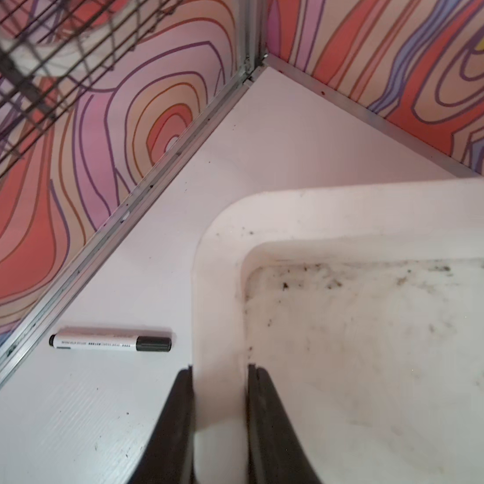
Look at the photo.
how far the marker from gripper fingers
Around 0.284 meters, I'd say.
